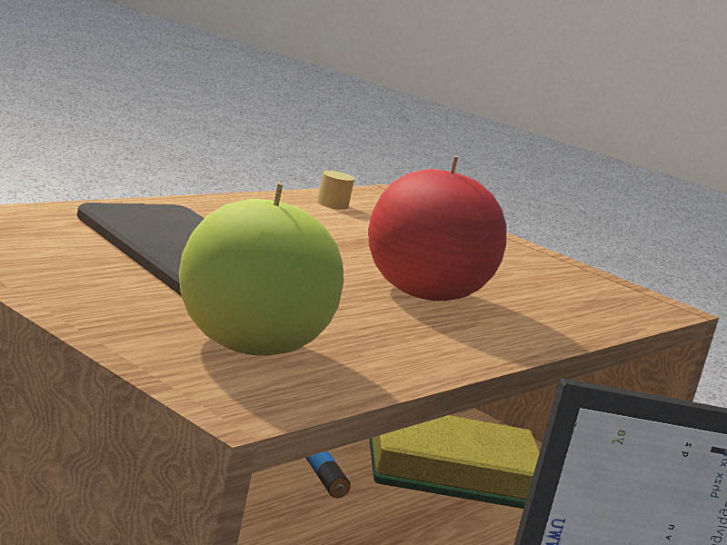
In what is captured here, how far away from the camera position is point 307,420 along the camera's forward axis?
1.692 feet

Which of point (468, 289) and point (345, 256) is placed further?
point (345, 256)

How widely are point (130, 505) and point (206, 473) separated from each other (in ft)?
0.173

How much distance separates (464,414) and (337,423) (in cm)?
40.0

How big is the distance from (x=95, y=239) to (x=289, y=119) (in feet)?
9.225

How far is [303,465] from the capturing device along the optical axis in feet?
2.543

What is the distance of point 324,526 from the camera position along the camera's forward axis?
27.82 inches

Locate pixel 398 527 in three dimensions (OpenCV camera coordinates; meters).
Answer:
(0.021, 0.150, 0.724)

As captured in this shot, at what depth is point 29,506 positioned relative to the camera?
0.568m

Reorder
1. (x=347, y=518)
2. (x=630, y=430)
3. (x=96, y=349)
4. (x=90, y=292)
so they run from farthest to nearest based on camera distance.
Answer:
(x=347, y=518) → (x=90, y=292) → (x=96, y=349) → (x=630, y=430)

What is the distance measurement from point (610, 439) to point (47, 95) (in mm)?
2767

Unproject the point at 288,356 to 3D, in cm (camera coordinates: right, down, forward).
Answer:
(-3.5, 4.0, 58.1)

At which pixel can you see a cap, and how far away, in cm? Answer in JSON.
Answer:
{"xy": [335, 190], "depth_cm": 86.8}

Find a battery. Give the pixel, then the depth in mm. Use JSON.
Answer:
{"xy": [330, 474], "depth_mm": 743}

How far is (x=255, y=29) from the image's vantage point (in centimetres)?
479.5

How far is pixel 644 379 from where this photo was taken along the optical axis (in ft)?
2.737

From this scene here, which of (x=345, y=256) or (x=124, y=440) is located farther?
(x=345, y=256)

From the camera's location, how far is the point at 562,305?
761 millimetres

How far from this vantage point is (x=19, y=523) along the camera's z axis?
0.574 m
